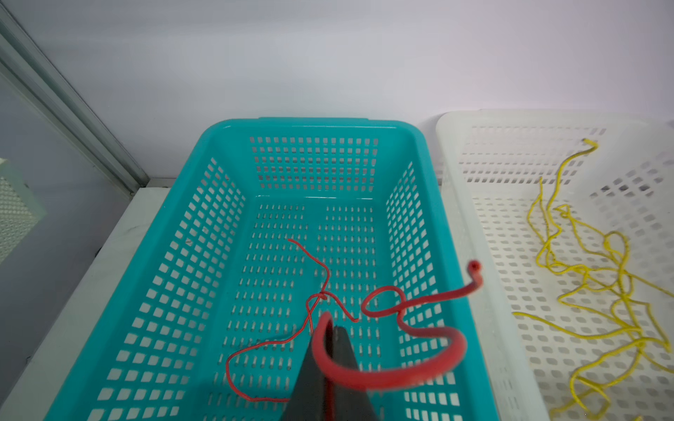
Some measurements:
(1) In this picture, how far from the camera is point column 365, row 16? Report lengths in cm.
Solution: 22.9 cm
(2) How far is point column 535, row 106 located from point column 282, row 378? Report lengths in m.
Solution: 0.405 m
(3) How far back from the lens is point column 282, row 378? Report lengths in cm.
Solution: 23.1 cm
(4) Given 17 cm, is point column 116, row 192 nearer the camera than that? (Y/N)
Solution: N
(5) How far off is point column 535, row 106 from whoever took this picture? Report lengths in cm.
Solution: 28.8 cm
